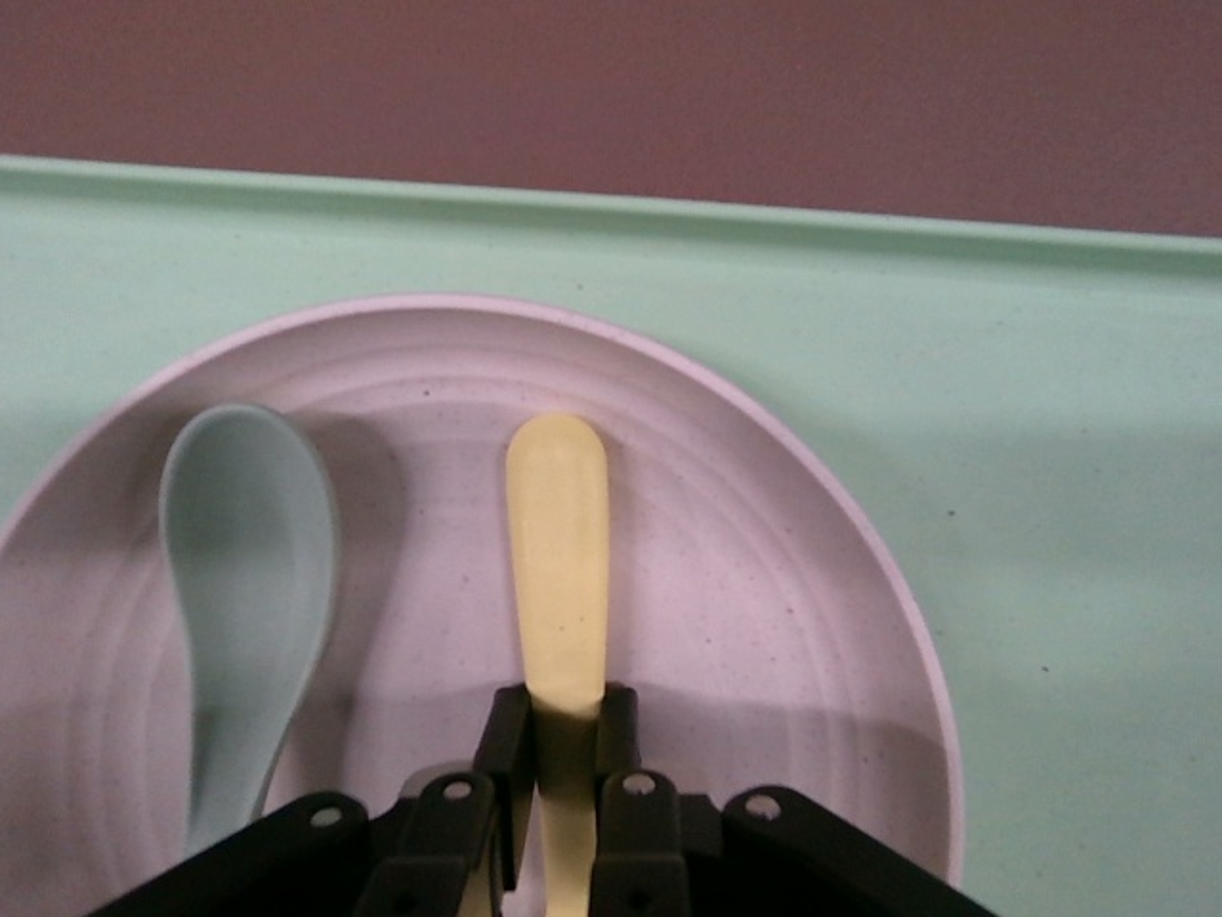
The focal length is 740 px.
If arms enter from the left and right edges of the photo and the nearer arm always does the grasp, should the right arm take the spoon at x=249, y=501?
no

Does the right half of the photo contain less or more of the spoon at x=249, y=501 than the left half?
less

